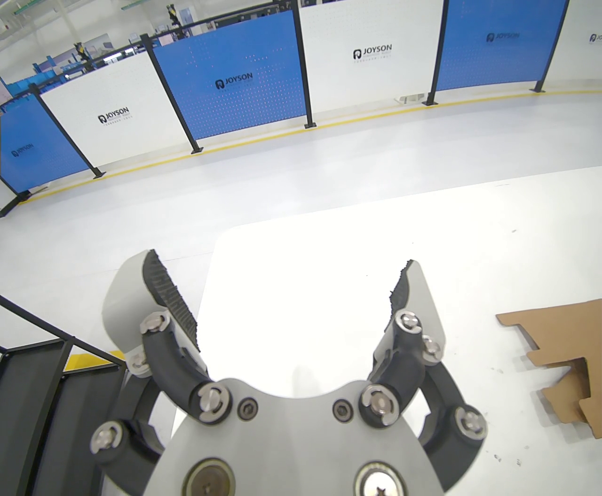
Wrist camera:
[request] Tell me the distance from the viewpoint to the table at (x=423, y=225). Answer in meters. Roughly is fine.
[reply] ~0.42 meters
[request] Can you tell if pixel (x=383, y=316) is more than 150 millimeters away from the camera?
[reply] yes
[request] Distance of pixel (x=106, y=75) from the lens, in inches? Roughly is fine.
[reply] ~84 inches
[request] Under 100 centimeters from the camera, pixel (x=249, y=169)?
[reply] no
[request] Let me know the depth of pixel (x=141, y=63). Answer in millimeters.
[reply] ~2104 millimeters
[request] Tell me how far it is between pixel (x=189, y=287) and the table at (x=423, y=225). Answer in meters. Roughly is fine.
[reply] ~1.36 meters
